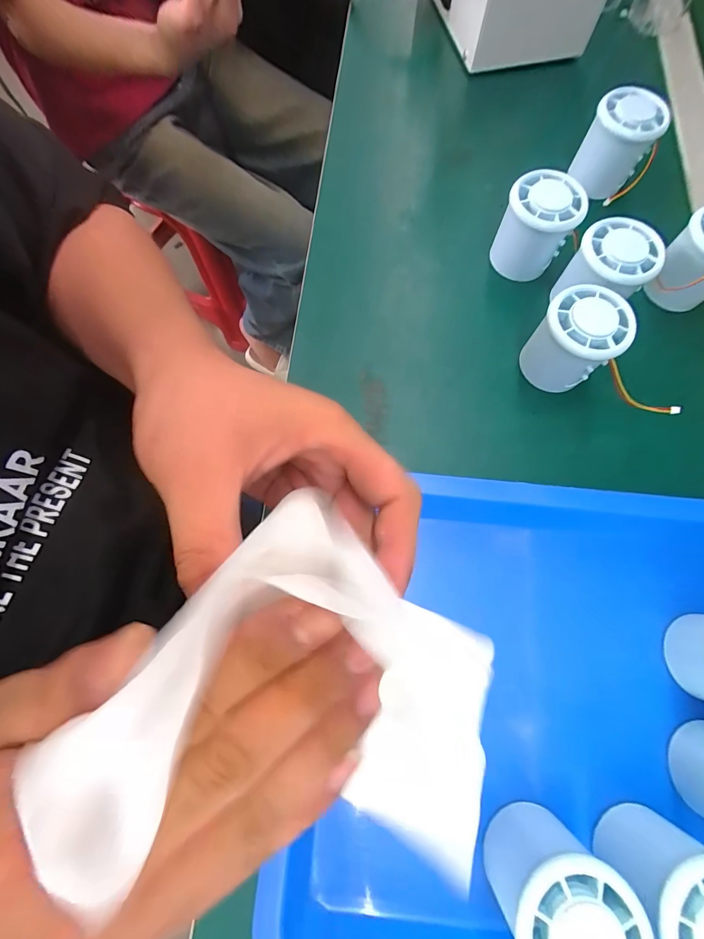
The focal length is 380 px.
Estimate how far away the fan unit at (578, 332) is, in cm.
28.2
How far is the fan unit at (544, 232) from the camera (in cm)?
31.0
